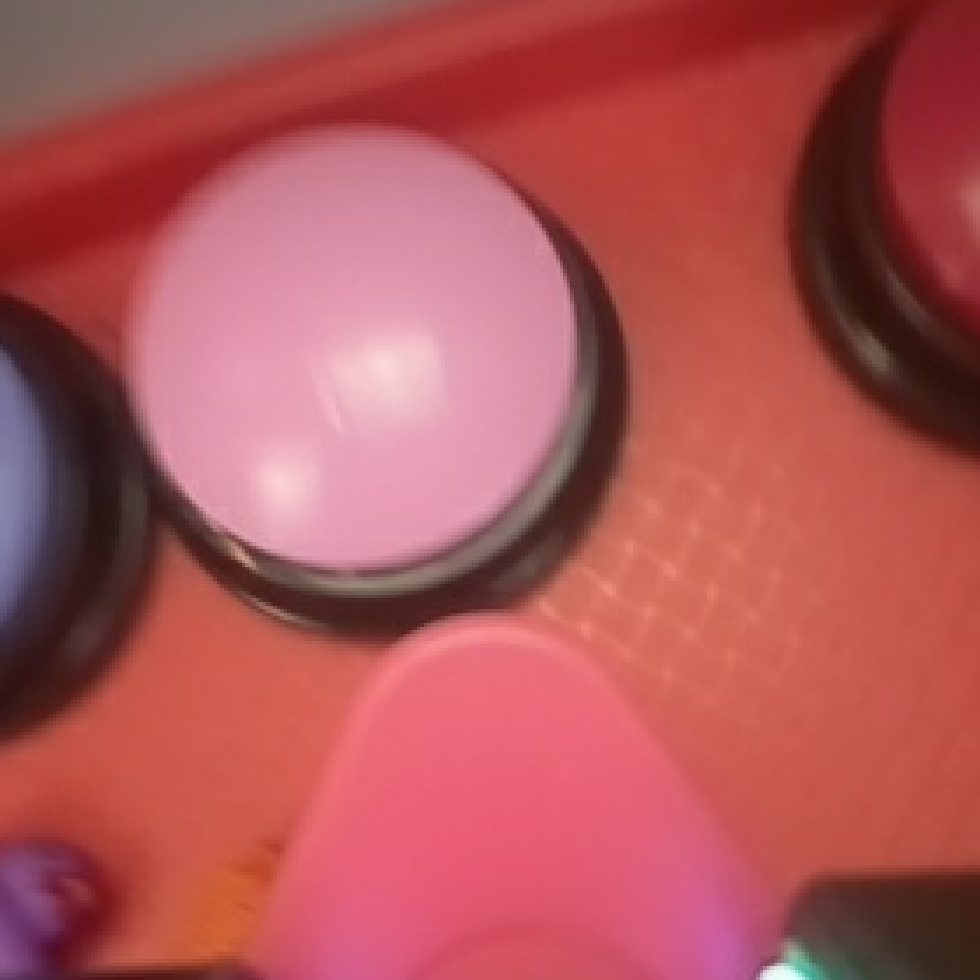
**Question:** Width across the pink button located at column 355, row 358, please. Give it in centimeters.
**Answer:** 7.2

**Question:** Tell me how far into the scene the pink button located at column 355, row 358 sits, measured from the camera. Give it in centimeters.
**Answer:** 18.2

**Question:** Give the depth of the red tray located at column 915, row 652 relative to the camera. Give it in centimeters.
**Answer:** 20.8

